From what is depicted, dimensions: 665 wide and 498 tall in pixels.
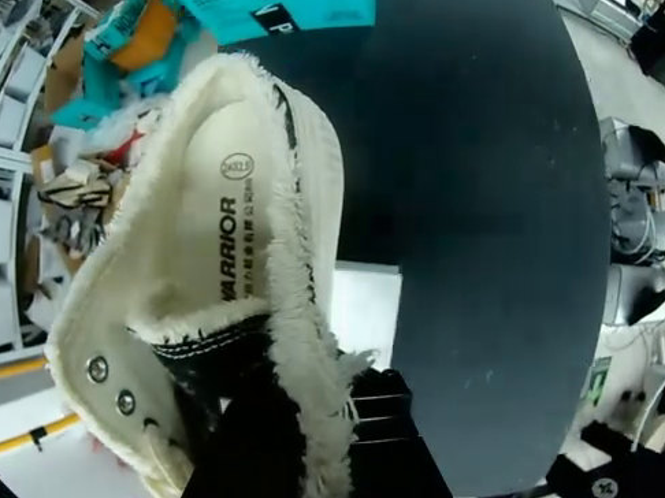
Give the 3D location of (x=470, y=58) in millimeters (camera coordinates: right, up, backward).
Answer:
(217, 293, -338)

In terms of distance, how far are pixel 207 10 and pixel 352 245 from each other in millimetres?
442

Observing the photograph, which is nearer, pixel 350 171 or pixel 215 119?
pixel 215 119

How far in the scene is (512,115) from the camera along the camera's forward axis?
32.7 cm

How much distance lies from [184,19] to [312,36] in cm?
152.1

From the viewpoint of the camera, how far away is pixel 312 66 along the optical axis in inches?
15.14

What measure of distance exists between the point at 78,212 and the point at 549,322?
175.1 centimetres

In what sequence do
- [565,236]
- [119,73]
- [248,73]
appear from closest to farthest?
[248,73] → [565,236] → [119,73]

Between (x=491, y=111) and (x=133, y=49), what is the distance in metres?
1.61

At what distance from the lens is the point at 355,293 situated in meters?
0.37

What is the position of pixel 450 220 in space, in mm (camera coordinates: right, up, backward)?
(151, 35, -347)

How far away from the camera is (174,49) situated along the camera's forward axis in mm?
1174

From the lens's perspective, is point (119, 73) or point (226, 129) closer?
point (226, 129)

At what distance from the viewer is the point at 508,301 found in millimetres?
330

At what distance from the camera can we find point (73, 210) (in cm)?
99.8

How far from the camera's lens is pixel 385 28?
0.36m

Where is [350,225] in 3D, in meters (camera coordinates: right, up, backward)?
(0.024, 0.031, -0.371)

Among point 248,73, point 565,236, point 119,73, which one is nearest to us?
point 248,73

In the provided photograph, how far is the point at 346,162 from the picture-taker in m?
0.37

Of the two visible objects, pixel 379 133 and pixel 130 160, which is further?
pixel 130 160

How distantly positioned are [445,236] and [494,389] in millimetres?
233

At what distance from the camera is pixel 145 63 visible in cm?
109.9

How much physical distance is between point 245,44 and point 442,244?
1.543ft
